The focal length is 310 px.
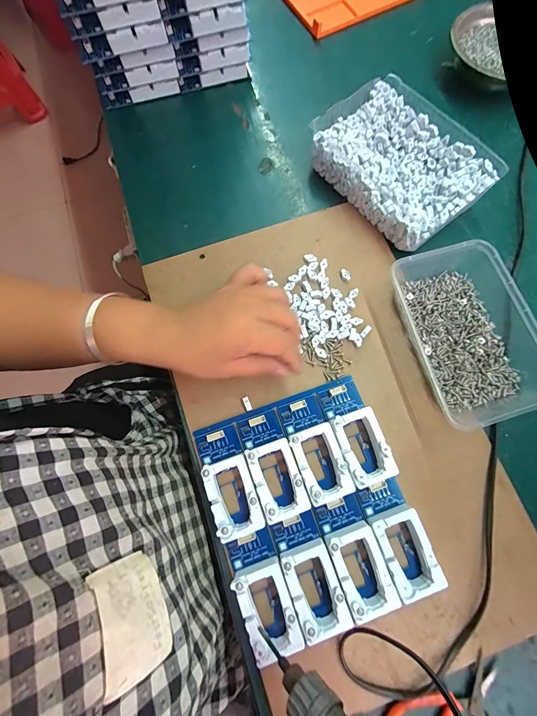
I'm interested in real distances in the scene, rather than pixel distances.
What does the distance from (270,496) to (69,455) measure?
0.511ft

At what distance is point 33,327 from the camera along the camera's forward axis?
253mm

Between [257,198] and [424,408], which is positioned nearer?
[424,408]

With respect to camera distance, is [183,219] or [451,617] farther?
[183,219]

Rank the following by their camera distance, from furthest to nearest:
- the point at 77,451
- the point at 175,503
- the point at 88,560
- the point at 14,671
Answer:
1. the point at 175,503
2. the point at 77,451
3. the point at 88,560
4. the point at 14,671

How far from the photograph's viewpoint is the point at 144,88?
1.251 feet

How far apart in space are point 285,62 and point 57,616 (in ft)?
1.958

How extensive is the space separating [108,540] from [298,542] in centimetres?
15.7

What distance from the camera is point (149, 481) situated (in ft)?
0.841

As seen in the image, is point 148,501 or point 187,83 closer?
point 148,501

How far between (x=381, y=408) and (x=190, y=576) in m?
0.223

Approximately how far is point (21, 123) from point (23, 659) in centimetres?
205.2

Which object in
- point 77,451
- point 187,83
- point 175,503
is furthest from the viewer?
point 187,83

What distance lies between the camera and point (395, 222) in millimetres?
315

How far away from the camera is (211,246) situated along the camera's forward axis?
1.123 feet

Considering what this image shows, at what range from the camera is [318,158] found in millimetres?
343

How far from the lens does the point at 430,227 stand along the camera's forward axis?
1.005 ft

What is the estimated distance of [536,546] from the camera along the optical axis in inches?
10.52

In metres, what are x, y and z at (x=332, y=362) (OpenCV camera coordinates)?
(0.064, 0.004, 0.307)

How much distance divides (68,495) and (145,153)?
1.275 ft

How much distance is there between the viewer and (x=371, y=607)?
246mm

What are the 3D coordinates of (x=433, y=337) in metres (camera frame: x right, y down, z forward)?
(0.166, -0.021, 0.308)

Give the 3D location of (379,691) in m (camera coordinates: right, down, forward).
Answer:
(0.087, 0.263, 0.242)
